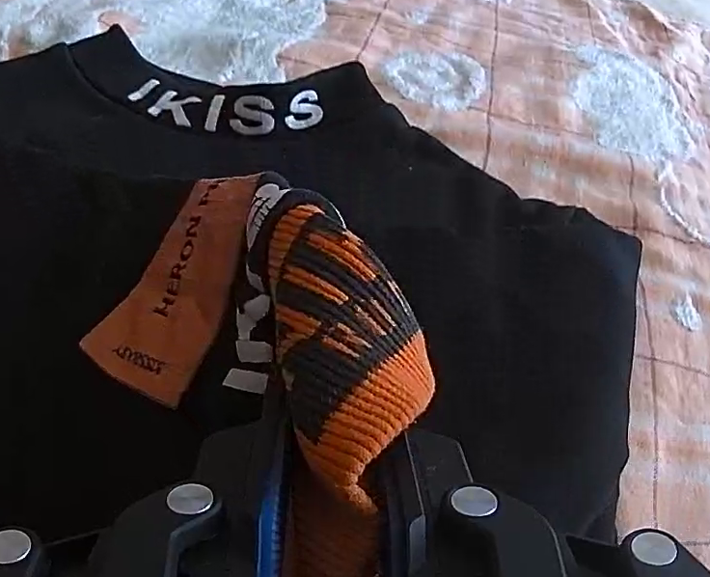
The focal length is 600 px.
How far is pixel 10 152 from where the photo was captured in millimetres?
215

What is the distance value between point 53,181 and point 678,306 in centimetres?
27.1

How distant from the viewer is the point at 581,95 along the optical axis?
338mm

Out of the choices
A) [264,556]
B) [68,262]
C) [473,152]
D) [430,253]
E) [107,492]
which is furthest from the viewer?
[473,152]

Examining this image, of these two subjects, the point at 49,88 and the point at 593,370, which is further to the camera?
the point at 49,88

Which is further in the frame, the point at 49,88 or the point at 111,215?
the point at 49,88

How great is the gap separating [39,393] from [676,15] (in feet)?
1.970

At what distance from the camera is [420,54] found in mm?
341

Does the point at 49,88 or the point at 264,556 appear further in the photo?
the point at 49,88

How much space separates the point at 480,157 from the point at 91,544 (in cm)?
25.2

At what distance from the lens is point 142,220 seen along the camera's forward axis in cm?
19.5

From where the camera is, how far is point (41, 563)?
66 mm

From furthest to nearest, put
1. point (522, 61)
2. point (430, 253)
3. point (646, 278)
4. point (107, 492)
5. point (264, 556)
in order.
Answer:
1. point (522, 61)
2. point (646, 278)
3. point (430, 253)
4. point (107, 492)
5. point (264, 556)

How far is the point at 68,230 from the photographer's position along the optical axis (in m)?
0.193

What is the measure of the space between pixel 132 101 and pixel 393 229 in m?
0.137

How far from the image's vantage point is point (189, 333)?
6.57 inches

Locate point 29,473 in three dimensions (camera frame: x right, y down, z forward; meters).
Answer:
(-0.093, 0.055, 0.147)

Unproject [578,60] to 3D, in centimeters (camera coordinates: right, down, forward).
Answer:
(15.6, -15.4, 36.7)

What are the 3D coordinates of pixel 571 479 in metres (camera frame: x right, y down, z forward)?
(0.067, 0.060, 0.168)

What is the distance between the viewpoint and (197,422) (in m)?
0.158

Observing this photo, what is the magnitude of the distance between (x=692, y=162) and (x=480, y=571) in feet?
1.077

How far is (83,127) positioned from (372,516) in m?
0.224

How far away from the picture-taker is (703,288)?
0.250 meters
